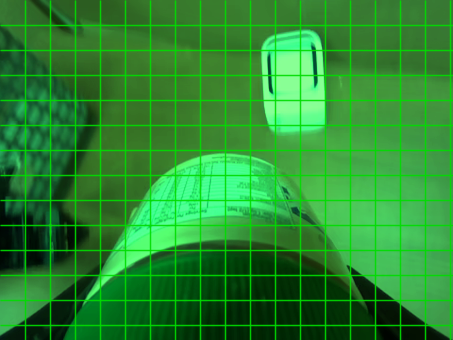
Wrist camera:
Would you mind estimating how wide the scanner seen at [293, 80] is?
8.8 cm
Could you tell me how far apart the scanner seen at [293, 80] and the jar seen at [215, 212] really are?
40.5 cm
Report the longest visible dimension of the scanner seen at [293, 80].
15.2 cm
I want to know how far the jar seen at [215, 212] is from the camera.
7.4 cm
